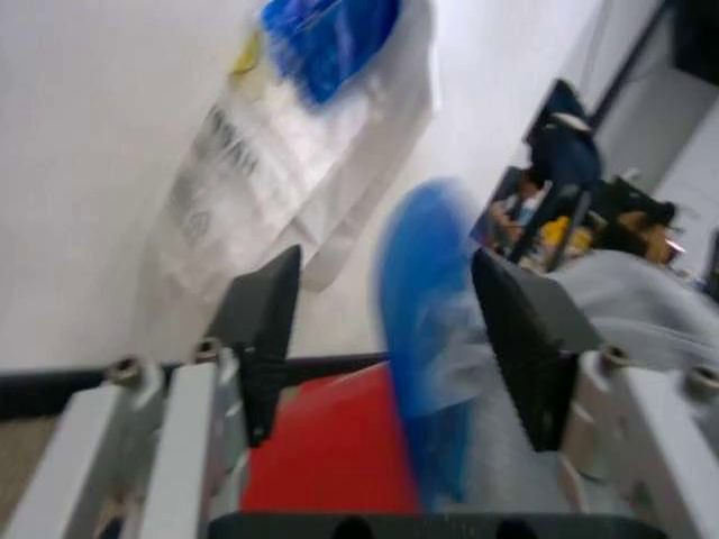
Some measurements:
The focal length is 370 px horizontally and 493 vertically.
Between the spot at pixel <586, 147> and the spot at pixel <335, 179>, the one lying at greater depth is the spot at pixel <586, 147>.
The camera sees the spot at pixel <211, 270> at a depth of 0.353 meters.
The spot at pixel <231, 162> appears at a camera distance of 0.356 meters.
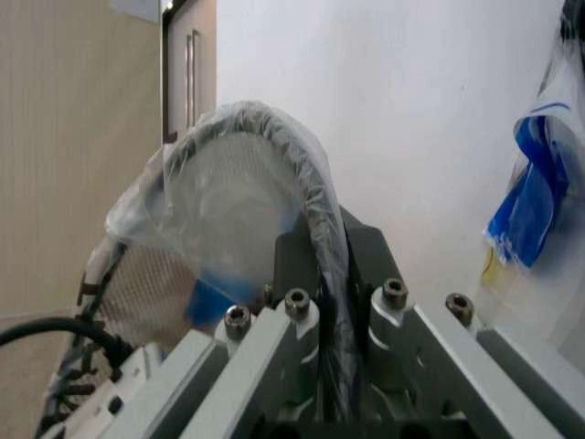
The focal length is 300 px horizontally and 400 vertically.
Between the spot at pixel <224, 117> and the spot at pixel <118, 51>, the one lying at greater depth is the spot at pixel <118, 51>.
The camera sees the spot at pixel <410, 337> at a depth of 0.083 meters.
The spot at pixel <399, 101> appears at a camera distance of 0.481 meters.
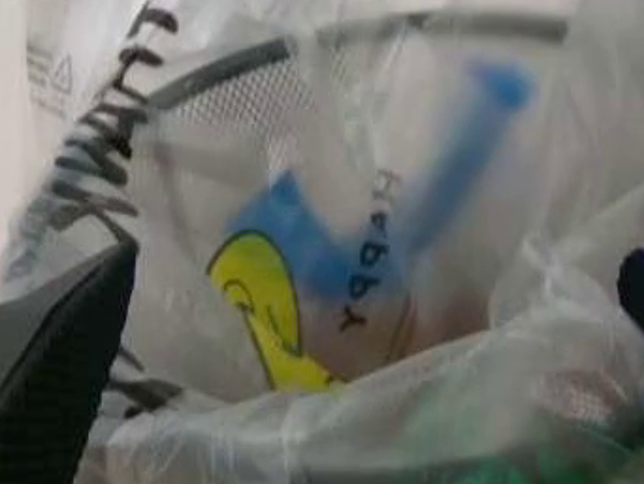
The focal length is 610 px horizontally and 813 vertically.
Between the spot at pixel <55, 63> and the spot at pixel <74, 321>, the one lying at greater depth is the spot at pixel <55, 63>.
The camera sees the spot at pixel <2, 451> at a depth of 0.075 meters.
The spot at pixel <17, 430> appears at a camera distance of 0.078 meters.
